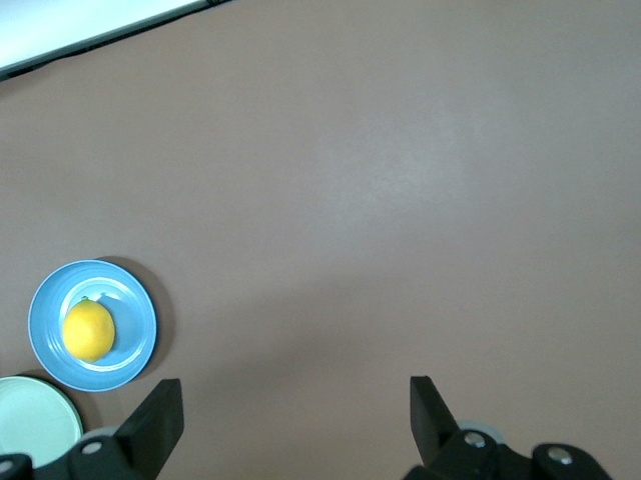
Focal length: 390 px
Is a small cleared corner of the counter enough for the yellow lemon if it's enough for the blue plate at [132, 348]?
A. no B. yes

B.

Which would hide a larger part of the camera image when carried close to the lens, the yellow lemon or the blue plate at [132, 348]?
A. the yellow lemon B. the blue plate

B.

If one arm comes in from the left edge of the photo and another from the right, which arm is nearer to the yellow lemon, left or right?
A. left B. right

A.

